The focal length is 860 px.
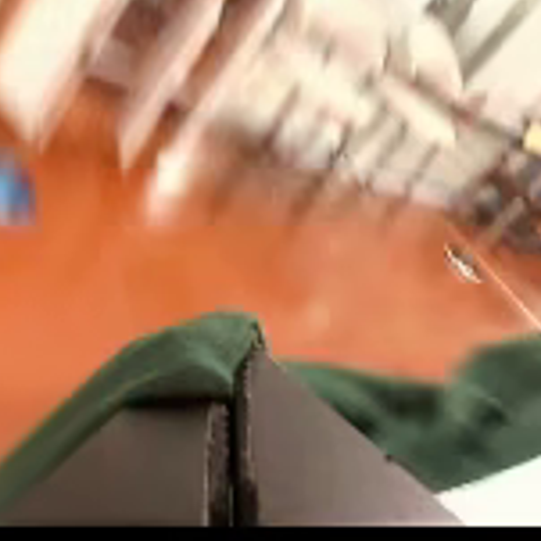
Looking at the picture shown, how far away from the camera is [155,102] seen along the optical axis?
100.97 inches

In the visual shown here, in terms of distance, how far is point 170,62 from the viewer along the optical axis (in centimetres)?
250.6

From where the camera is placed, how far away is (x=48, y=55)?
2106 mm

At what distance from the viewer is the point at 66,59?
2108mm

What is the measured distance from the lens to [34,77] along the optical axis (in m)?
2.143
